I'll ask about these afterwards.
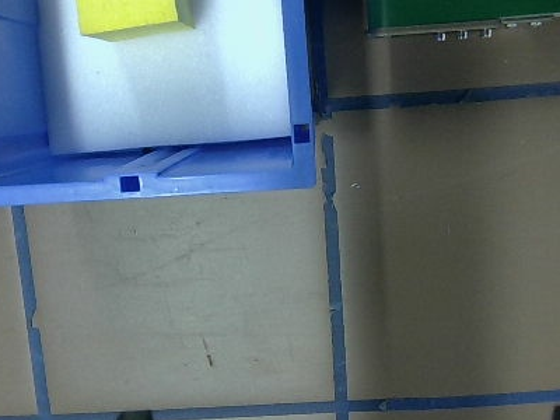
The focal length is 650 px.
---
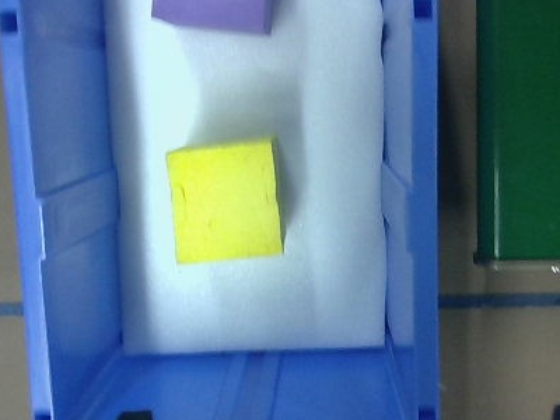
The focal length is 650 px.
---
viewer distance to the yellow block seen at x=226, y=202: 35.4 cm
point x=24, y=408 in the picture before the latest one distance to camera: 54.1 cm
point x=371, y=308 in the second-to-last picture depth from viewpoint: 50.3 cm
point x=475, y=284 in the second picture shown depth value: 44.5 cm
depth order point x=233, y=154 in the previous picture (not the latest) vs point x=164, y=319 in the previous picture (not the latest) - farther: Point x=164, y=319 in the previous picture (not the latest)
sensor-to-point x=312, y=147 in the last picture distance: 40.8 cm
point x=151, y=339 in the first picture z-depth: 52.2 cm
